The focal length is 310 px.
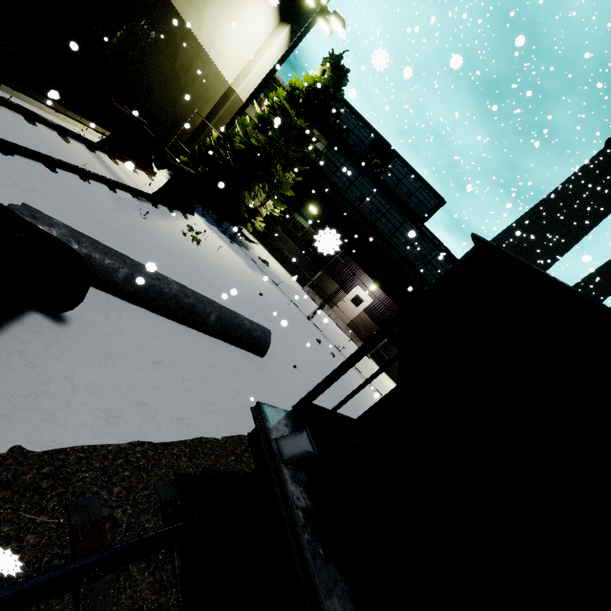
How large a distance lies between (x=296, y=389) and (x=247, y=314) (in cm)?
280

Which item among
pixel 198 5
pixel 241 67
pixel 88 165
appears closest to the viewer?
pixel 88 165

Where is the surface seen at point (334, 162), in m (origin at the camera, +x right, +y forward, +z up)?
(1.75, 18.31, 8.56)

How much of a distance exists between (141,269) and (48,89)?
29.0 ft

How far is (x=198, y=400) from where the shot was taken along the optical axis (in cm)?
509

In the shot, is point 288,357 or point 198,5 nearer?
point 288,357

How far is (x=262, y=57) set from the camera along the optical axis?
48.4 feet

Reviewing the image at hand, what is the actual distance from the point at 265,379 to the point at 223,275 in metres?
4.52

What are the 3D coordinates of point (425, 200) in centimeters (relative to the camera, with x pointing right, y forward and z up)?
(806, 2056, 704)

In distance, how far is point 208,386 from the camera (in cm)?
556

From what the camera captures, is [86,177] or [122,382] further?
[86,177]

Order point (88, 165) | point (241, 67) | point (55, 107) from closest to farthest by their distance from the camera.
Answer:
1. point (88, 165)
2. point (55, 107)
3. point (241, 67)

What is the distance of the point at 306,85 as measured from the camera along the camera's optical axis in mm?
12719

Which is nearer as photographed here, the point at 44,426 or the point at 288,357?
the point at 44,426

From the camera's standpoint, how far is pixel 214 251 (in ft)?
37.7

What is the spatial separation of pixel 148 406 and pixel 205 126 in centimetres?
1576

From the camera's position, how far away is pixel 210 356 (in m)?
6.30

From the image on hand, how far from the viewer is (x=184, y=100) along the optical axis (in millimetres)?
13859

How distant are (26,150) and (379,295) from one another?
59.8 ft

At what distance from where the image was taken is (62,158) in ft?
24.7

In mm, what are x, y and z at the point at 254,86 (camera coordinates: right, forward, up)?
(-2633, 15750, 11296)

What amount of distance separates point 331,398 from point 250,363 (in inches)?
137

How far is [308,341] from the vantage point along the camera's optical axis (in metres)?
12.2
